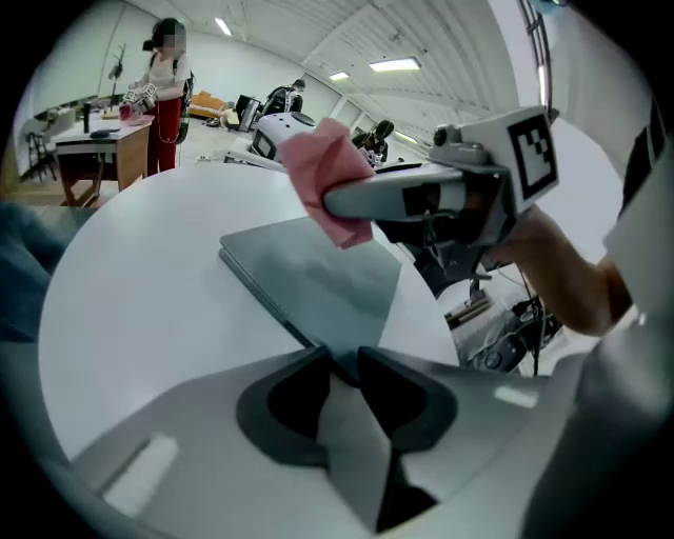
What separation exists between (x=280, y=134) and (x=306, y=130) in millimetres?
181

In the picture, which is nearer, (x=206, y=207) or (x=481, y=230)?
(x=481, y=230)

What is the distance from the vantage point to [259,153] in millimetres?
874

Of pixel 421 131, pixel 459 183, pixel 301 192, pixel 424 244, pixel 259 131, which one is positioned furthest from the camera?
pixel 421 131

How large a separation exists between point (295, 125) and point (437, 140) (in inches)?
42.61

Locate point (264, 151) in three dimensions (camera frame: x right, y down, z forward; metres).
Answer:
(-0.502, -0.792, 0.845)

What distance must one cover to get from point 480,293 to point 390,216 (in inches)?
80.48

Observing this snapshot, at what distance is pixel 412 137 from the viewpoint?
14.963ft

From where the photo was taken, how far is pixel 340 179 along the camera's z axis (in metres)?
0.112

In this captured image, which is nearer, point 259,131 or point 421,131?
point 259,131

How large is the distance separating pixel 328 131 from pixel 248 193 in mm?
155

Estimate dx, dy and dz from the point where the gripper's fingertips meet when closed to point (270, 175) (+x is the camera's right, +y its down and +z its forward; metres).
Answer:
(-0.142, -0.234, 0.150)

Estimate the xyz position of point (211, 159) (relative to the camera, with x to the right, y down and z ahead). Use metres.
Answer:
(-2.134, -1.837, 1.860)

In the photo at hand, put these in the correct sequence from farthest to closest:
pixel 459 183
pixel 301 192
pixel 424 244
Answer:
pixel 424 244 → pixel 301 192 → pixel 459 183

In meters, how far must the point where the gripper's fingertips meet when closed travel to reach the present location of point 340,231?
0.089

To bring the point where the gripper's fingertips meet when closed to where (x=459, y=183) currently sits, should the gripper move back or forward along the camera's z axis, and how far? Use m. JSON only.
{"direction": "back", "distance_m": 0.027}

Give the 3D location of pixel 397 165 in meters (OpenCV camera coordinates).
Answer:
(0.054, -0.101, 0.132)

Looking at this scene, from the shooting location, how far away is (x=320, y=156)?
9.4 centimetres

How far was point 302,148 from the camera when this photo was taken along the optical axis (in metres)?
0.089

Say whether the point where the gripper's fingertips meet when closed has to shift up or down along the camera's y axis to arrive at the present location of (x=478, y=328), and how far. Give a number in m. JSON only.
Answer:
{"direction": "down", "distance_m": 0.644}

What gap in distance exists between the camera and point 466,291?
3.497ft

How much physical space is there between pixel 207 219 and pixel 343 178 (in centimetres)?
13.4

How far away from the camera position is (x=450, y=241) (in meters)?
0.119

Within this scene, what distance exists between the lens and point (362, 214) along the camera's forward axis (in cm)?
11.3

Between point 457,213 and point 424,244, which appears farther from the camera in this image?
point 424,244

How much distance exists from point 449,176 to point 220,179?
0.861ft

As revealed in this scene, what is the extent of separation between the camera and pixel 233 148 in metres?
0.664
